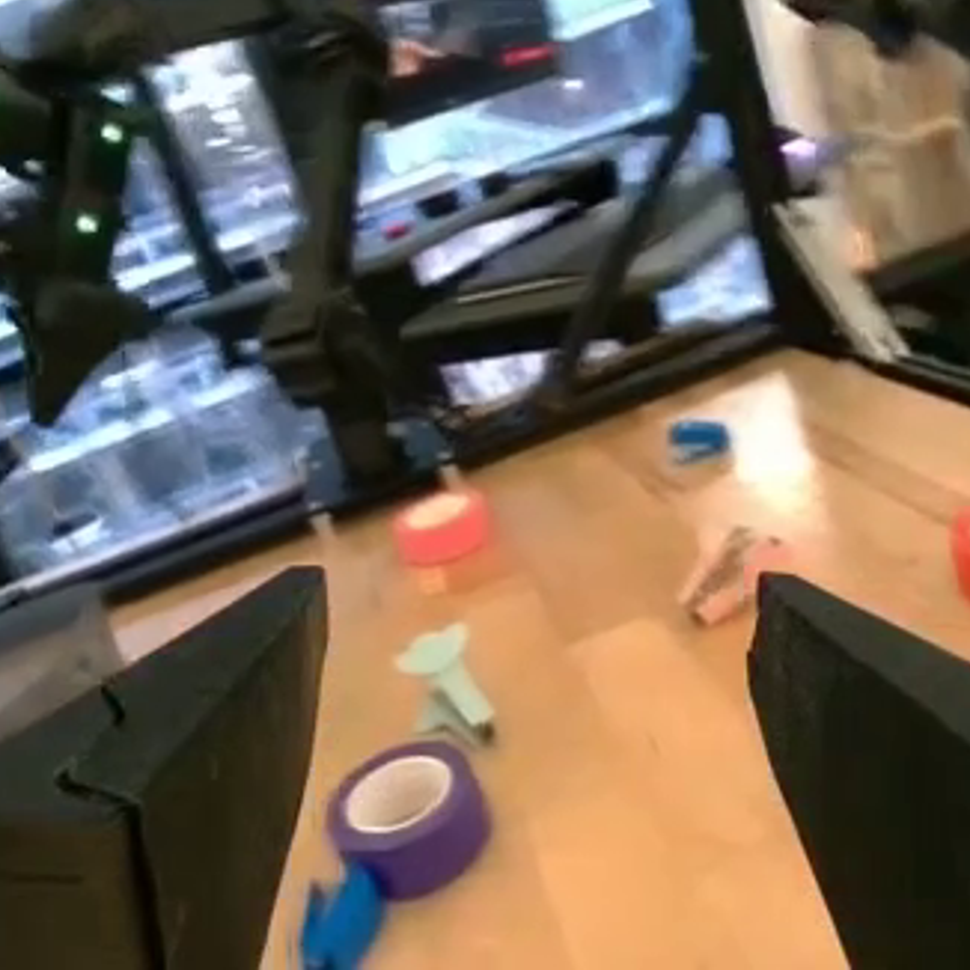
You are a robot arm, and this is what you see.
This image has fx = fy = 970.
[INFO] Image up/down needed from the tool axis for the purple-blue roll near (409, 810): Down
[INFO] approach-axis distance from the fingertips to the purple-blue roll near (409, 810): 0.218 m
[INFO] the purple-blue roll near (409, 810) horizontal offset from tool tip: Left 0.025 m
